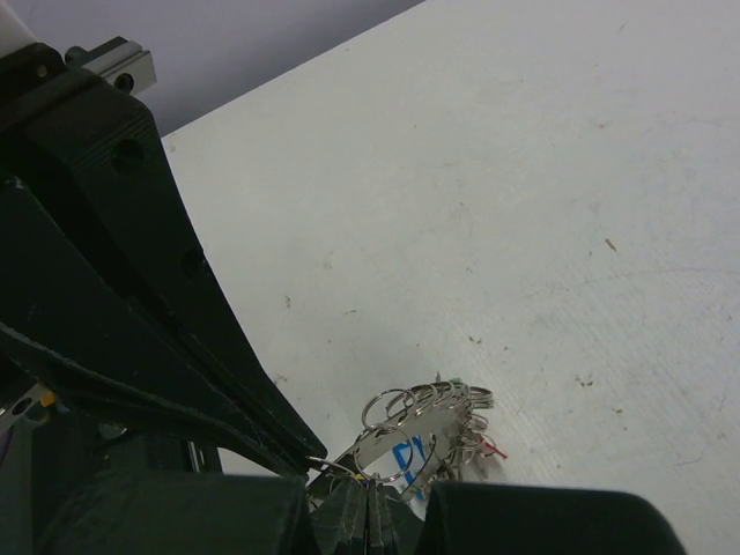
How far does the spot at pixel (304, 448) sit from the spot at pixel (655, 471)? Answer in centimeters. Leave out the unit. 24
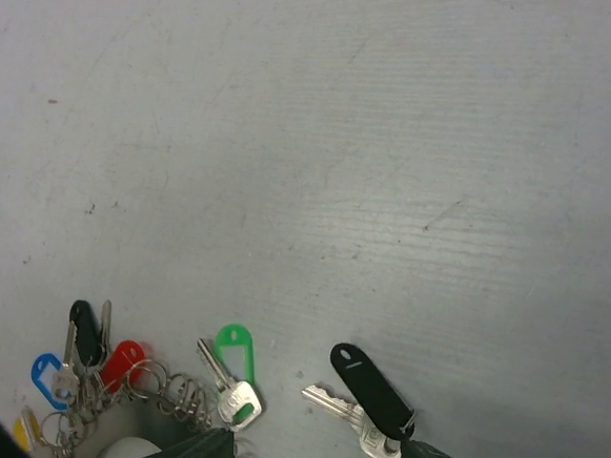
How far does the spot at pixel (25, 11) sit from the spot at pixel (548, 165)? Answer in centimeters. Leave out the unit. 39
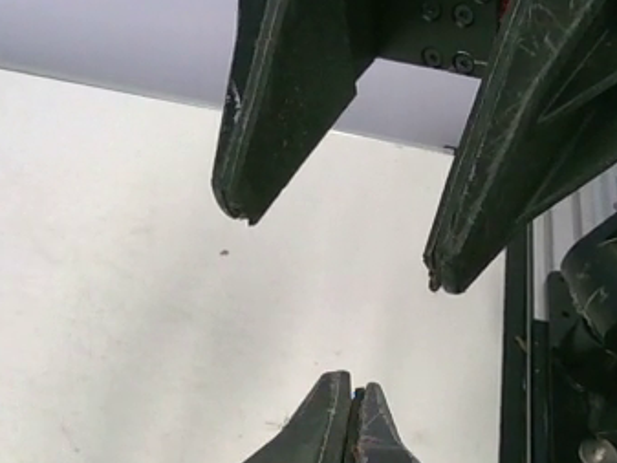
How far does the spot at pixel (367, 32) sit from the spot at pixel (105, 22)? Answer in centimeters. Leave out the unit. 65
